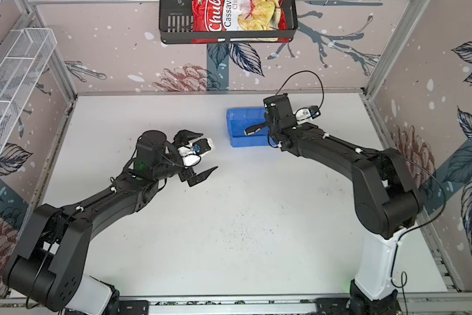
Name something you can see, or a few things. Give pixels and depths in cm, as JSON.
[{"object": "red cassava chips bag", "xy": [220, 4], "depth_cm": 89.1}]
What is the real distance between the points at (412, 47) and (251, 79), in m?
0.543
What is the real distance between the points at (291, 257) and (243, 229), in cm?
14.5
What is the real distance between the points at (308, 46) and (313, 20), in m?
0.110
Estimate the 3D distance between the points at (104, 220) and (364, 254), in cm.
50.0
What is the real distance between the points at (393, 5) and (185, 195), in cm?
88.8
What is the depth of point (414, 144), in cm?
101.9
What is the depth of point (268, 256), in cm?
84.8
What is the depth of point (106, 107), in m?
1.214
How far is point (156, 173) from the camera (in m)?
0.720
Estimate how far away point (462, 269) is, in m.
0.840
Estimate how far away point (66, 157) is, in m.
1.073
